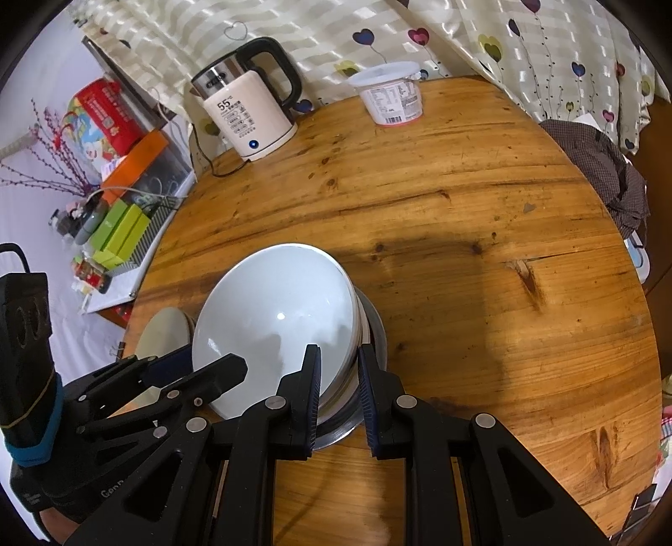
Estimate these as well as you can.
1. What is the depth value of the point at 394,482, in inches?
About 5.3 inches from the camera.
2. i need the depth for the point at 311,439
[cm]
I'd say 6.8 centimetres.
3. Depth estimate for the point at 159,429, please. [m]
Roughly 0.076 metres.
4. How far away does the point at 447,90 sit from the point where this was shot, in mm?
366 millimetres.
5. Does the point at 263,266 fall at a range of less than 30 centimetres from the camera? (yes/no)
yes
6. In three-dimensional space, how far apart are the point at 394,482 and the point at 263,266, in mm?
Just about 177 millimetres.
